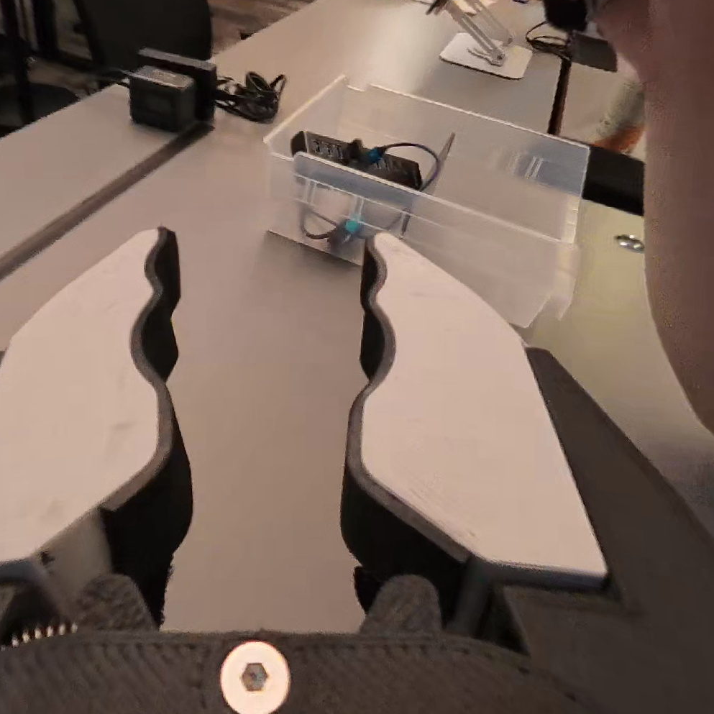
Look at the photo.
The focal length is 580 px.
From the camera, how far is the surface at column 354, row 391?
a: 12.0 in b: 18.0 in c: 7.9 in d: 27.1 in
b
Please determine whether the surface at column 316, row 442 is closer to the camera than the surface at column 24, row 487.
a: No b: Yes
a
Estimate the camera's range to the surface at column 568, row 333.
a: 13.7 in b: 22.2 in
b
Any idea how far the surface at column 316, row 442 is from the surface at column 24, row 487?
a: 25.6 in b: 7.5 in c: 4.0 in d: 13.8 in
d
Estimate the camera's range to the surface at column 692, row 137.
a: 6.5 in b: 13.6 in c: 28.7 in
b
